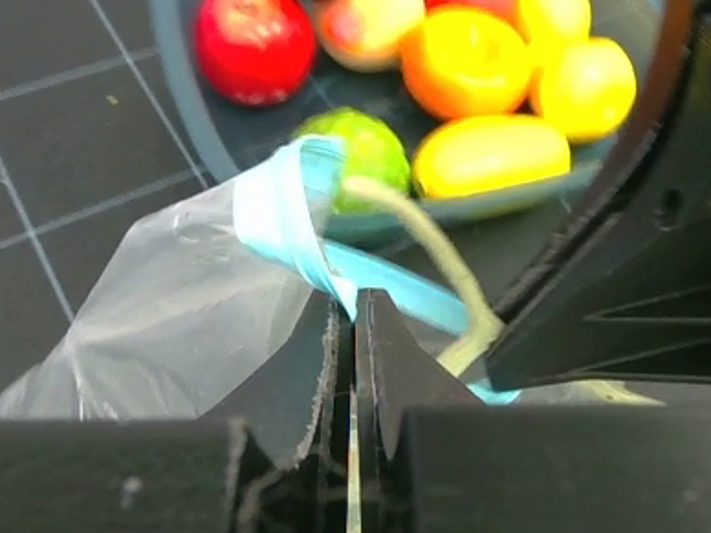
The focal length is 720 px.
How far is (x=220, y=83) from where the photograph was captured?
457 mm

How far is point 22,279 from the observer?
404 millimetres

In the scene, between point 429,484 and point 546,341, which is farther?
point 546,341

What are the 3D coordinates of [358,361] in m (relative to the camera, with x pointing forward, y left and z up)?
(0.111, 0.000, -0.014)

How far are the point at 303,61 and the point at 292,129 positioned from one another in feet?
0.157

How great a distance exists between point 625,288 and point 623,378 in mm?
31

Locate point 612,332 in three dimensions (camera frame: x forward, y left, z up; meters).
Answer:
(0.190, -0.068, -0.017)

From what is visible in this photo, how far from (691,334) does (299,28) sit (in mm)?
336

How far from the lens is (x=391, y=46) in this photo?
47.3cm

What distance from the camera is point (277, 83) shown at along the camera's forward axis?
459 millimetres

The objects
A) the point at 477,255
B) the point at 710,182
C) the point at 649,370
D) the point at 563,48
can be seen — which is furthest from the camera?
the point at 563,48

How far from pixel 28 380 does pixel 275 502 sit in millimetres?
365

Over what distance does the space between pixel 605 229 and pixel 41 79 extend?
0.418 m

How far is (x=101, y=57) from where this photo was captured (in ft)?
1.613

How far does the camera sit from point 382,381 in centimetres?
9.6

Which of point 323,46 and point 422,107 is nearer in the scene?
point 422,107

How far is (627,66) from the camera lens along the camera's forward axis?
481 mm

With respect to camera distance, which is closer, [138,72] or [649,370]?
[649,370]

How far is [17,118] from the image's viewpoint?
1.492 feet

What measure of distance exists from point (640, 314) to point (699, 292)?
1.5 cm

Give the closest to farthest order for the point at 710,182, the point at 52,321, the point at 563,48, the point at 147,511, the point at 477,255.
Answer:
the point at 147,511, the point at 710,182, the point at 52,321, the point at 477,255, the point at 563,48

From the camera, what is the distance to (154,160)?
0.457 metres

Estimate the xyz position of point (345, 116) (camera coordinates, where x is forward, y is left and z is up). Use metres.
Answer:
(0.411, 0.006, 0.087)
